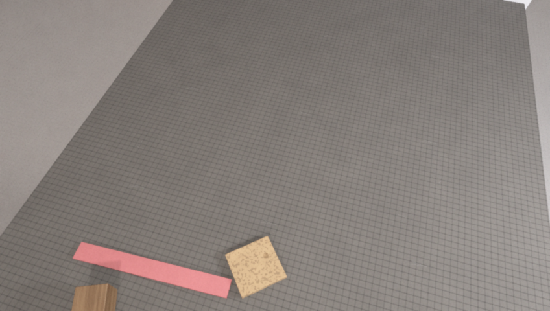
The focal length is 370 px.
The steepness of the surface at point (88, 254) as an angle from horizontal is 0°.
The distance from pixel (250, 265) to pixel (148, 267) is 18.0 cm.
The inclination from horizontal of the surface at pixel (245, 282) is 0°.
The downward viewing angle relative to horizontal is 57°.
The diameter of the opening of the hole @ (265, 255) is 1.0 cm.
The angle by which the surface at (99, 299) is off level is 0°.
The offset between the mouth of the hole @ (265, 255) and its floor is 0.4 cm.
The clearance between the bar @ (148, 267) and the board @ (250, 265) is 0.5 cm.
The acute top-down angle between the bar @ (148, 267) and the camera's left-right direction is 14°.
